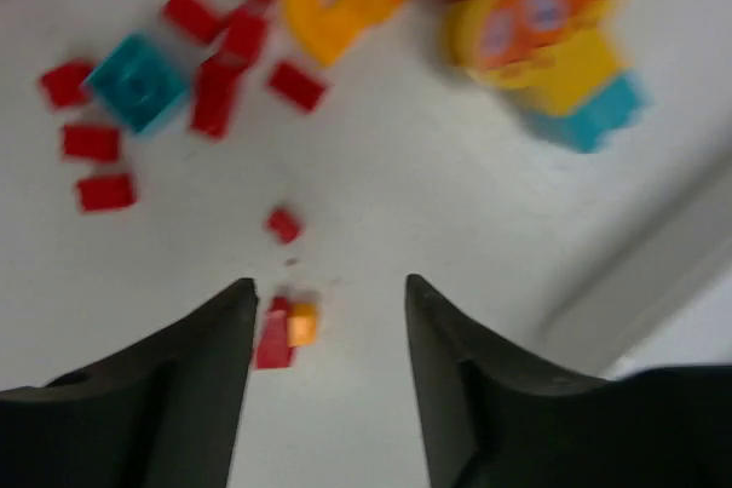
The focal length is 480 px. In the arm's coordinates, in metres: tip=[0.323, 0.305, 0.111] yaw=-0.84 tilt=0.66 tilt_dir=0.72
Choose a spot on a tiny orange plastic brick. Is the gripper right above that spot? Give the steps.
Tiny orange plastic brick: at (303, 321)
Spot straight below the gripper: (336, 226)
Offset right in the picture ≈ -0.017 m
Offset up in the picture ≈ -0.046 m
Picture right, in the arm's axes = (cos(yaw), sin(yaw)) = (cos(-0.84), sin(-0.84)) = (0.667, -0.745)
Picture up, in the arm's axes = (-sin(yaw), cos(yaw)) = (0.745, 0.667)
Move = offset right × picture right + offset up × picture up = -0.017 × (0.667, -0.745) + (-0.046) × (0.745, 0.667) = (-0.046, -0.018) m
Goal = tip + move = (0.323, 0.305) + (-0.046, -0.018) = (0.277, 0.287) m
Distance to move = √((-0.046)² + (-0.018)²) = 0.049 m
Lined up (within 0.02 m)? 0.049 ≥ 0.02, so no
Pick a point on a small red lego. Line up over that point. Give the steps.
Small red lego: at (289, 81)
Spot straight below the gripper: (336, 226)
Offset right in the picture ≈ -0.018 m
Offset up in the picture ≈ 0.066 m
Picture right, in the arm's axes = (cos(yaw), sin(yaw)) = (cos(-0.84), sin(-0.84)) = (0.667, -0.745)
Picture up, in the arm's axes = (-sin(yaw), cos(yaw)) = (0.745, 0.667)
Move = offset right × picture right + offset up × picture up = -0.018 × (0.667, -0.745) + 0.066 × (0.745, 0.667) = (0.037, 0.057) m
Goal = tip + move = (0.323, 0.305) + (0.037, 0.057) = (0.360, 0.362) m
Distance to move = √(0.037² + 0.057²) = 0.068 m
Lined up before moving (within 0.02 m)? 0.068 ≥ 0.02, so no
